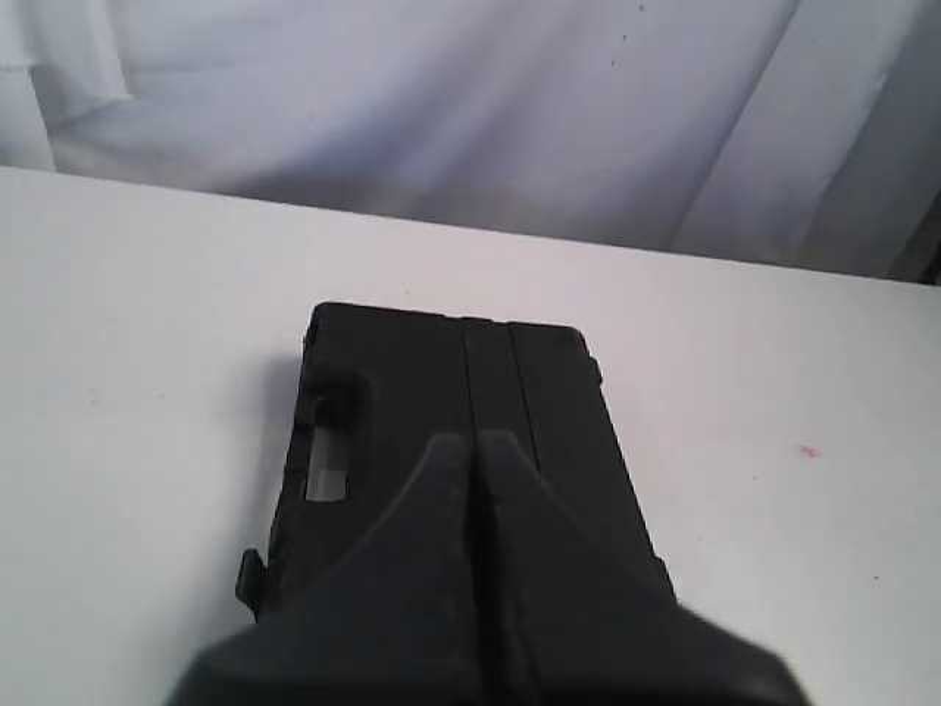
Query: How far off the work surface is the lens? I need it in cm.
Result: 39
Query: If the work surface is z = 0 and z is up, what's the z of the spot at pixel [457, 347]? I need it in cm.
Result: 6
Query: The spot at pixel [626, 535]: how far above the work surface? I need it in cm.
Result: 6
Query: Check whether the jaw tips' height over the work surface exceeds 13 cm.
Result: Yes.
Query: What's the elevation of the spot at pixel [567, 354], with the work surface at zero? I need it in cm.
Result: 6
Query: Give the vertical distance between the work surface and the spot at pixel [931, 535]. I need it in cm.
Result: 0
